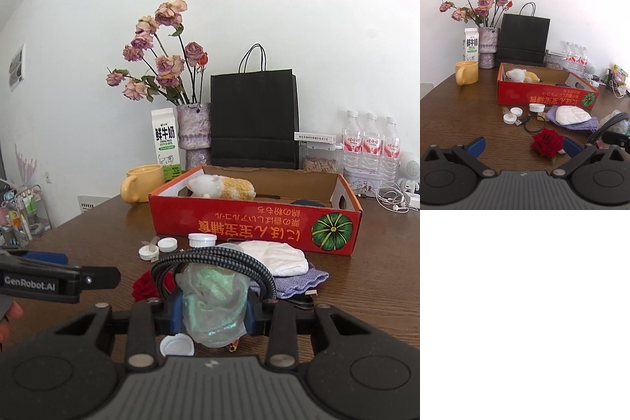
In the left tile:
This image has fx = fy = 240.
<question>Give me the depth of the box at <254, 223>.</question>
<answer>33.7 centimeters</answer>
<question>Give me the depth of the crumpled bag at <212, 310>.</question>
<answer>11.3 centimeters</answer>
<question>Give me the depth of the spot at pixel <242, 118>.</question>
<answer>65.1 centimeters</answer>
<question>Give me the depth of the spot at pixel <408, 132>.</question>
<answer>51.6 centimeters</answer>
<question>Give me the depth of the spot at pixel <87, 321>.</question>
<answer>7.2 centimeters</answer>
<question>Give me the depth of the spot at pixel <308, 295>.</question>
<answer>22.6 centimeters</answer>
